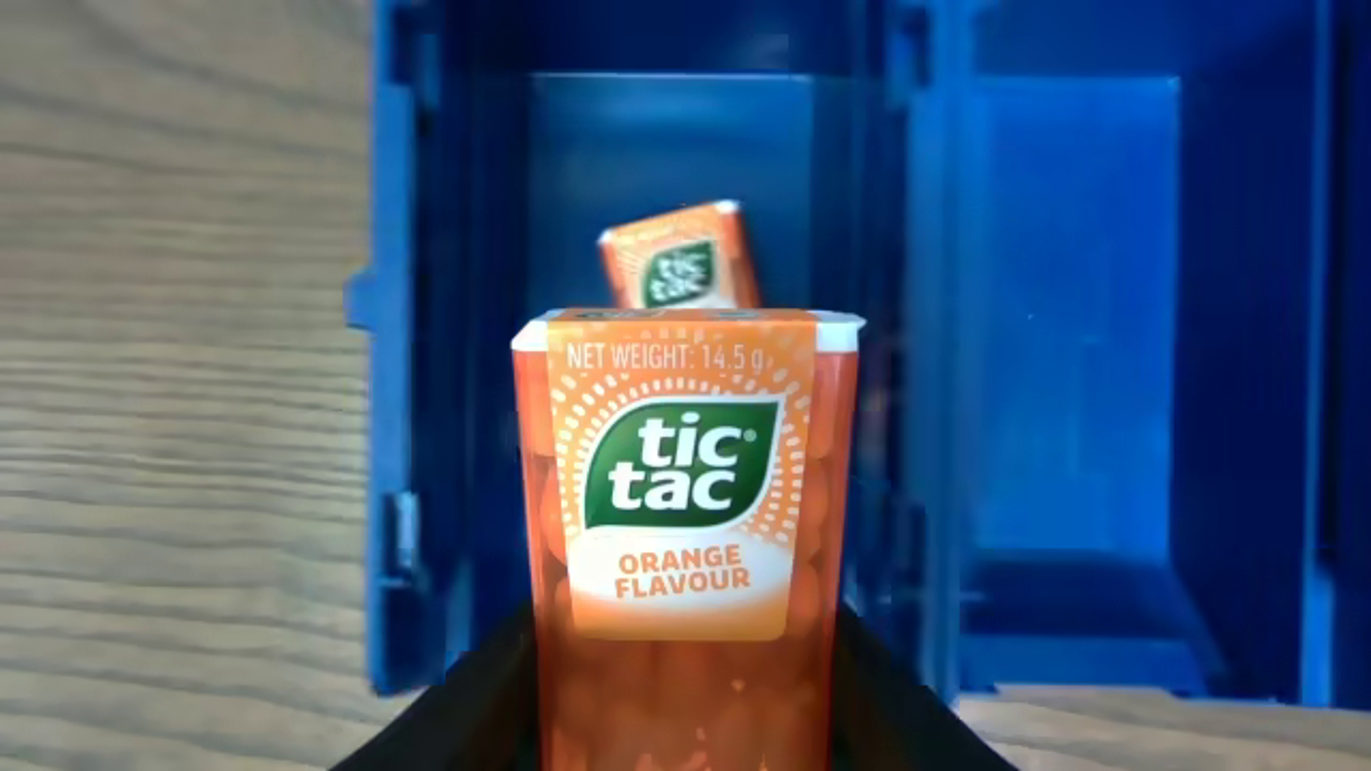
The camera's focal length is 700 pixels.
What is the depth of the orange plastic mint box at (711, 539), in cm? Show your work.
Actual size ≈ 3.4 cm
Opposite edges: (530, 539), (840, 539)
Size in the image = 840 - 530 = 310 px
Distance = focal length × actual size / size in the image = 700 × 3.4 / 310 = 7.7 cm
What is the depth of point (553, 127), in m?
0.20
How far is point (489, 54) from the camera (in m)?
0.16
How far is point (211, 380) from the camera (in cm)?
20.4
